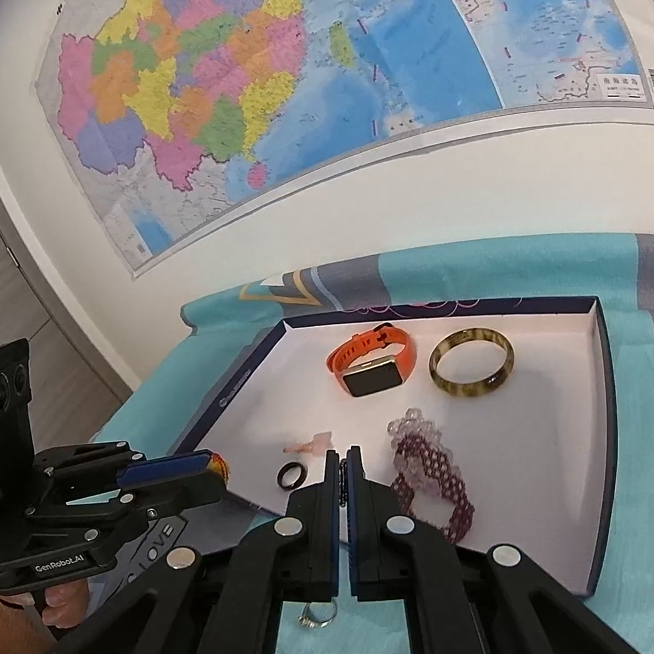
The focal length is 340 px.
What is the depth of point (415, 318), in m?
0.272
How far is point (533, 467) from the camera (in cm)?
15.7
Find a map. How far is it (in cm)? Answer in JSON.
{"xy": [183, 105], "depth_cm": 29.4}
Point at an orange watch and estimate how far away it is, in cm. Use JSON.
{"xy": [387, 371], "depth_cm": 24.0}
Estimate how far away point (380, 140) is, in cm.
25.5
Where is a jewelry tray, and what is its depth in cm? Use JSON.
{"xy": [535, 444], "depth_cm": 16.6}
